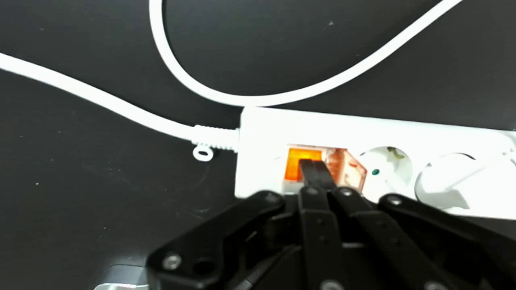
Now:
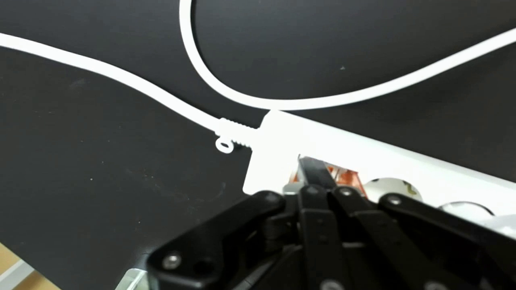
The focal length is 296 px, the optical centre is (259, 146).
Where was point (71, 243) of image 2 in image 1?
[14, 270]
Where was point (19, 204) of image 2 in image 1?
out of view
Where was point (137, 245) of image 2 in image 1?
[104, 257]
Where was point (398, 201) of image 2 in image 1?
on the gripper
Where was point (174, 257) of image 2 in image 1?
on the gripper
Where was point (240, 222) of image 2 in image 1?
on the gripper
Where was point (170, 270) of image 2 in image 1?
on the gripper
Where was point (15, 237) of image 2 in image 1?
out of view
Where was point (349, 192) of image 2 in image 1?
on the gripper
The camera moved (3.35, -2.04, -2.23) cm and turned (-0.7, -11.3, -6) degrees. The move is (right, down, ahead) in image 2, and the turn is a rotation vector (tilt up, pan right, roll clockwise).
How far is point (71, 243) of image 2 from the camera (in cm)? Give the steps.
Same point in image 1: (14, 270)
Lens distortion: small
Corrected for the turn = (14, 270) rotated by (0.7, 11.3, 6) degrees = (91, 230)
Shift in x = 91 − 71 = 20 px
Pixels from centre = 91 − 259 = -168 px
Depth = (focal length × move right − pixels from centre × move ahead) ÷ shift = (296 × 3.35 − (-168) × (-2.23)) ÷ 20 = (991.6 − 374.64) ÷ 20 = 616.96 ÷ 20 = 30.8 cm
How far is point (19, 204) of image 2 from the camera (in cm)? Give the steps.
Same point in image 1: out of view, so can't triangulate
Estimated depth ≈ 30.4 cm
